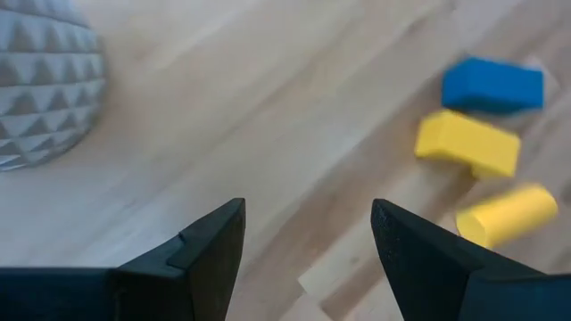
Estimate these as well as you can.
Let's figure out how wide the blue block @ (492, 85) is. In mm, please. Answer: 41 mm
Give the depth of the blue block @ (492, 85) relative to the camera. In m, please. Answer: 0.205 m
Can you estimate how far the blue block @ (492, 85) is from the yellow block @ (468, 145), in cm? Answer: 4.9 cm
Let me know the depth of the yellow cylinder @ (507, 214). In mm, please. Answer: 201 mm
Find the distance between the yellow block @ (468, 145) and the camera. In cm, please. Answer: 19.9 cm
